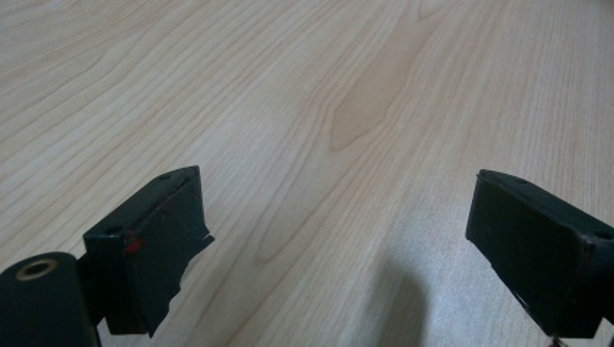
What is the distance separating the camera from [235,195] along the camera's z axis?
12.4 centimetres

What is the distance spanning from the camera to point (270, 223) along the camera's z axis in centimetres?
12.0

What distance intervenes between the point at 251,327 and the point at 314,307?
21 millimetres

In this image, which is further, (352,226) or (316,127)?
(316,127)

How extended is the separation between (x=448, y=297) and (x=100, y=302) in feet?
0.341

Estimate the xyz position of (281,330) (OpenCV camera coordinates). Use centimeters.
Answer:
(-0.8, 5.0, 10.0)

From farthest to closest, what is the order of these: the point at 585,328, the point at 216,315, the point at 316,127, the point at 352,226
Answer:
the point at 316,127 → the point at 352,226 → the point at 216,315 → the point at 585,328

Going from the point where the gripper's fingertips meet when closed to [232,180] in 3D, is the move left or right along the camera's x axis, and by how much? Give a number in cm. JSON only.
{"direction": "left", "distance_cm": 4.0}

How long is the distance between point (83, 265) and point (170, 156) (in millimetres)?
75

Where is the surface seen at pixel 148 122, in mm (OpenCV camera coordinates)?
(-72, -23, 141)

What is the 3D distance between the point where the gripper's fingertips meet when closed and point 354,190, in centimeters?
2.0

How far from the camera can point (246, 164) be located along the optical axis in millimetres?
133

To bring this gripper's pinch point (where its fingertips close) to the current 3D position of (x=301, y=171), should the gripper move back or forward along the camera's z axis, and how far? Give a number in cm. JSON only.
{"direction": "forward", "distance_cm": 2.0}

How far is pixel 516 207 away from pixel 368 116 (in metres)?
0.089

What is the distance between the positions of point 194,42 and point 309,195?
0.114 metres

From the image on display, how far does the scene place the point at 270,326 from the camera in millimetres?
100

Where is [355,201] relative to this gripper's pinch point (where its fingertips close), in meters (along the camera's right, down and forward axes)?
(0.010, 0.004, 0.014)

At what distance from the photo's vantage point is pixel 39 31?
16.9cm

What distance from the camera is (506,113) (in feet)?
0.534

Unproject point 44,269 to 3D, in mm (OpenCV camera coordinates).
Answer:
(-51, 19, 61)

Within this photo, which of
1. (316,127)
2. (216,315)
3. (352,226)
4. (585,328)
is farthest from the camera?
(316,127)

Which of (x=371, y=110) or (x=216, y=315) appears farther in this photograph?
(x=371, y=110)

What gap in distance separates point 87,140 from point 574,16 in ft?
1.027

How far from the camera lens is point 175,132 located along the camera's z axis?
139 mm

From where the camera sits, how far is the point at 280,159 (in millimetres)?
136

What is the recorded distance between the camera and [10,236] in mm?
109

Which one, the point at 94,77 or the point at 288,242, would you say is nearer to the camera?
the point at 288,242
